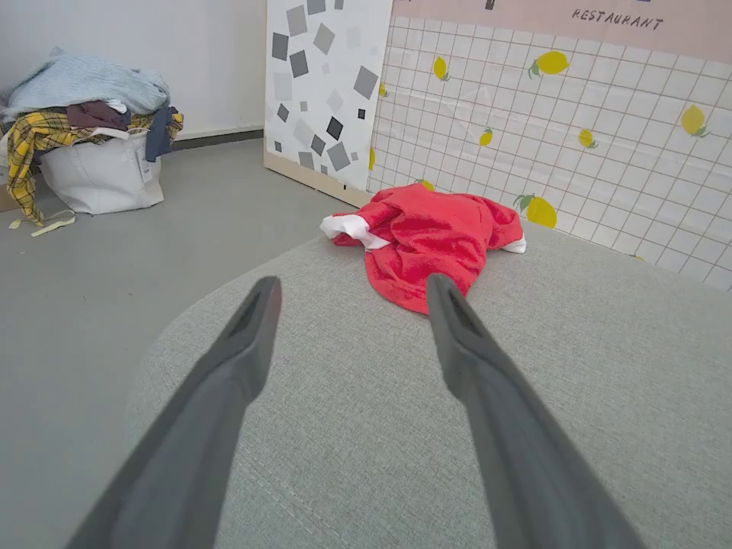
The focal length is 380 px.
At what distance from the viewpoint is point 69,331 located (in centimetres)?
72.1

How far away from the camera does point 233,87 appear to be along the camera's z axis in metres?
1.69

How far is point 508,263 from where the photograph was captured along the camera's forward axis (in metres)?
0.42

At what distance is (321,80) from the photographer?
1.22 m

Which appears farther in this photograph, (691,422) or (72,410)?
(72,410)

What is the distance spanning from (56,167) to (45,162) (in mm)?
36

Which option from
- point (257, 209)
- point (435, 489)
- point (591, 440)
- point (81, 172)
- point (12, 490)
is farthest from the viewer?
point (257, 209)

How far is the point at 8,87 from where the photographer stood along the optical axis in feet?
3.29

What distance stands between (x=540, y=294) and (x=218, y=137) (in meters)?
1.80

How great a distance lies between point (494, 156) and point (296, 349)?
0.91 metres

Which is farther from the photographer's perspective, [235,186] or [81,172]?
[235,186]

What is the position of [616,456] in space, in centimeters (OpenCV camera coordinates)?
(15.4, 11.2, 23.8)

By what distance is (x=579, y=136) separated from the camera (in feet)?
2.90

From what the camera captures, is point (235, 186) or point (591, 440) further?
point (235, 186)

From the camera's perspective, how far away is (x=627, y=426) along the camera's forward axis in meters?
0.26

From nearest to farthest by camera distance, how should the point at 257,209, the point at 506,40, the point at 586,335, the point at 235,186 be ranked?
1. the point at 586,335
2. the point at 506,40
3. the point at 257,209
4. the point at 235,186

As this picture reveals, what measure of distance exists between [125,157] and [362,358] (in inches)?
43.68

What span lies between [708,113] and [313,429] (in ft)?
3.18

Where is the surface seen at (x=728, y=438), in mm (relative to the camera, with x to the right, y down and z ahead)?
(240, 109, 254)

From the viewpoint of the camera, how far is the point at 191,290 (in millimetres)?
875

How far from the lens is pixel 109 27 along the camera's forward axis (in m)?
1.20

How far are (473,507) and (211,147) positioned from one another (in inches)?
75.29

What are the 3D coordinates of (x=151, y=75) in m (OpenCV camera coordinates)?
(-0.657, -0.612, 1.062)
